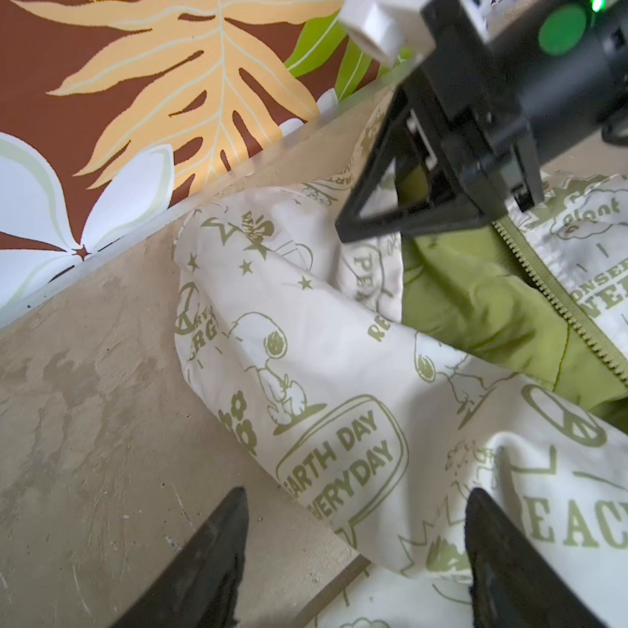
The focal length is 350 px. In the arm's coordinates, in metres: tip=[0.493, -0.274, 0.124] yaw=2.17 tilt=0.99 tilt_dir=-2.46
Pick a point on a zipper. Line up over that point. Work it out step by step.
Zipper: pixel (513, 243)
Spot straight below the gripper: (371, 513)
Gap right in the picture ≈ 0.089 m
Gap up in the picture ≈ 0.138 m
Picture right, in the arm's axes = (cos(yaw), sin(yaw)) = (cos(2.17), sin(2.17)) = (-0.564, 0.826)
Picture up, in the arm's axes = (-sin(yaw), cos(yaw)) = (-0.826, -0.564)
Move = gap right · picture right + gap up · picture up = 0.089 · (-0.564, 0.826) + 0.138 · (-0.826, -0.564) = (-0.164, -0.004) m
Goal = tip + move = (0.493, -0.274) + (-0.164, -0.004) = (0.329, -0.278) m
Distance to move = √((-0.164)² + (-0.004)²) = 0.164 m
Lined up before the move (within 0.02 m)? 0.164 ≥ 0.02, so no
